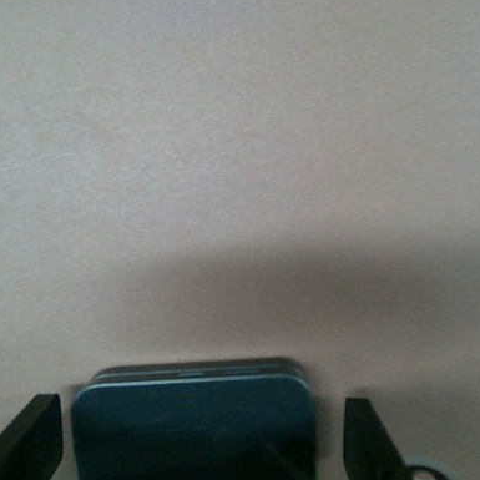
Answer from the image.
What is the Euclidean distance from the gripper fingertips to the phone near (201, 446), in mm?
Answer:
20mm
